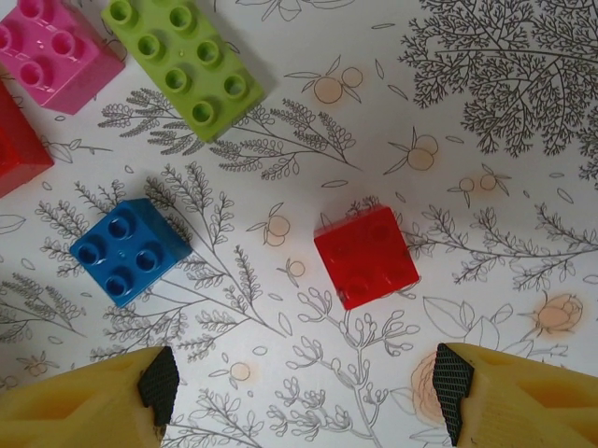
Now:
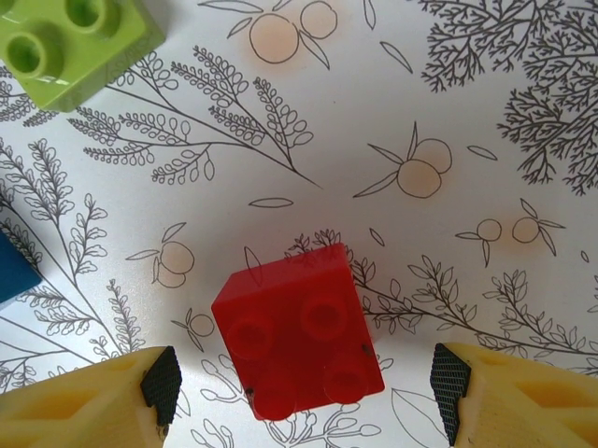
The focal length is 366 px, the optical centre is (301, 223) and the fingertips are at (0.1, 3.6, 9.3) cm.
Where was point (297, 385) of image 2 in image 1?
[368, 281]
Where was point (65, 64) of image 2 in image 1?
[218, 117]
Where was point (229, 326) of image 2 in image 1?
[326, 249]
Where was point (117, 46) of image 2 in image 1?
[245, 104]
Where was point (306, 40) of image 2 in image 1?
[346, 89]
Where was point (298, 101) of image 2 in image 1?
[345, 122]
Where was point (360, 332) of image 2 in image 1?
[400, 244]
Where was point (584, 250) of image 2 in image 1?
[525, 190]
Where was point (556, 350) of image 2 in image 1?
[521, 256]
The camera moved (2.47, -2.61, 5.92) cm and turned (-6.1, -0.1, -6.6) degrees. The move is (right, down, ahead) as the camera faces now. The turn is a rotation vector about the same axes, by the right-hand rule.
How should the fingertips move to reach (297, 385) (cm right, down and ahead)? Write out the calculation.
Match in image 1: (368, 281)
Lens distortion: small
Corrected for the turn = (368, 281) rotated by (6.1, 0.1, 6.6) degrees = (363, 249)
Parallax in y = 249 - 385 = -136 px
Pixels from centre = 249 - 223 = 26 px
Depth = (focal length · move down - pixels from centre · move ahead) / parallax = (366 · (-2.61) - 26 · 5.92) / (-136) = (-955.26 - 153.92) / (-136) = -1109.18 / (-136) = 8.2 cm
Right of the camera = (x - centre x) · depth / focal length = (297 - 301) · 8.2 / 366 = -0.1 cm
Down from the camera = (y - centre y) · depth / focal length = (385 - 223) · 8.2 / 366 = 3.6 cm
Offset = (right, down, depth) - fingertips = (-0.1, 3.6, 8.2) - (0.1, 3.6, 9.3) = (-0.2, 0.0, -1.1) cm
Between the fingers? yes
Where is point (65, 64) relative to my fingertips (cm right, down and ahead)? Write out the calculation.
Match in image 1: (218, 117)
Lens distortion: small
Corrected for the turn = (218, 117) rotated by (6.1, 0.1, 6.6) degrees = (231, 64)
Parallax in x = 231 - 65 = 166 px
Pixels from centre = 231 - 301 = -70 px
Depth = (focal length · move right - pixels from centre · move ahead) / parallax = (366 · 2.47 - (-70) · 5.92) / 166 = (904.02 - (-414.4)) / 166 = 1318.42 / 166 = 7.9 cm
Right of the camera = (x - centre x) · depth / focal length = (65 - 301) · 7.9 / 366 = -5.1 cm
Down from the camera = (y - centre y) · depth / focal length = (64 - 223) · 7.9 / 366 = -3.4 cm
Offset = (right, down, depth) - fingertips = (-5.1, -3.4, 7.9) - (0.1, 3.6, 9.3) = (-5.2, -7.0, -1.4) cm
Between the fingers? no
